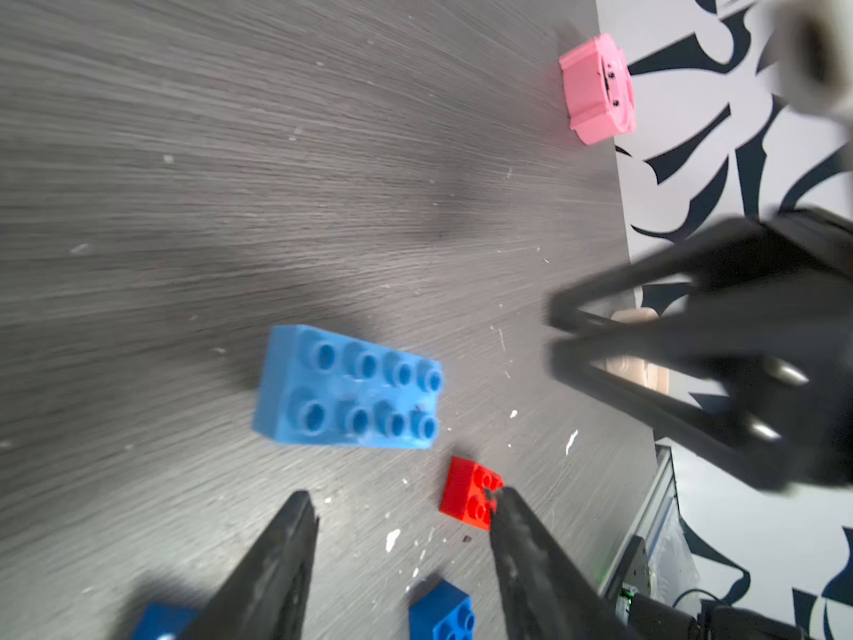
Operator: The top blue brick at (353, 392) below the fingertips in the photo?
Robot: No.
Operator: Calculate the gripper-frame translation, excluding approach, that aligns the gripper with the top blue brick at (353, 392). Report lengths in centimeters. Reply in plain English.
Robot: To face the top blue brick at (353, 392) head-on, the hand should translate 1.4 centimeters left and 1.6 centimeters up.
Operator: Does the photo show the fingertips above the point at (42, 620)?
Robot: Yes.
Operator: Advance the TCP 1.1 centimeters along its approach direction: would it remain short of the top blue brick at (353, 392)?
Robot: Yes
